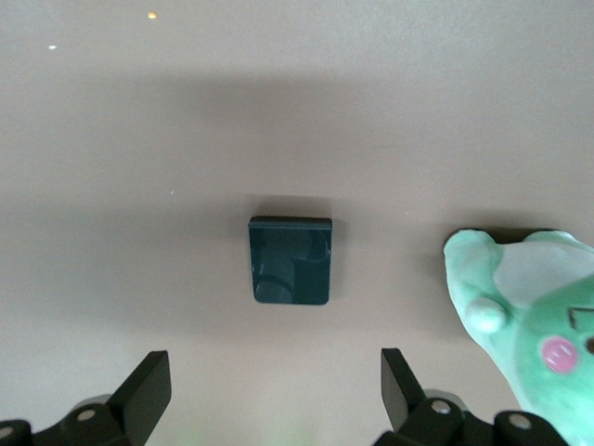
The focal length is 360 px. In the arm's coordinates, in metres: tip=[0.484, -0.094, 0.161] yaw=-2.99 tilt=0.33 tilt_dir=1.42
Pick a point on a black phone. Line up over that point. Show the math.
Black phone: at (290, 260)
Spot straight below the gripper: (302, 217)
Offset right in the image ≈ -0.010 m
Offset up in the image ≈ -0.038 m
Image right, in the arm's axes = (cos(yaw), sin(yaw)) = (cos(-2.99), sin(-2.99)) = (-0.989, -0.151)
Image up, in the arm's axes = (-sin(yaw), cos(yaw)) = (0.151, -0.989)
Move = offset right × image right + offset up × image up = -0.010 × (-0.989, -0.151) + (-0.038) × (0.151, -0.989) = (0.004, 0.039) m
New position = tip + move = (0.484, -0.094) + (0.004, 0.039) = (0.488, -0.055) m
Distance to move = √(0.004² + 0.039²) = 0.039 m
Lined up to begin with (within 0.02 m)? 0.039 ≥ 0.02, so no
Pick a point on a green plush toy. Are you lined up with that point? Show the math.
Green plush toy: at (538, 325)
Spot straight below the gripper: (302, 217)
Offset right in the image ≈ 0.136 m
Offset up in the image ≈ -0.006 m
Image right, in the arm's axes = (cos(yaw), sin(yaw)) = (cos(-2.99), sin(-2.99)) = (-0.989, -0.151)
Image up, in the arm's axes = (-sin(yaw), cos(yaw)) = (0.151, -0.989)
Move = offset right × image right + offset up × image up = 0.136 × (-0.989, -0.151) + (-0.006) × (0.151, -0.989) = (-0.135, -0.015) m
New position = tip + move = (0.484, -0.094) + (-0.135, -0.015) = (0.349, -0.109) m
Distance to move = √((-0.135)² + (-0.015)²) = 0.136 m
Lined up (within 0.02 m)? 0.136 ≥ 0.02, so no
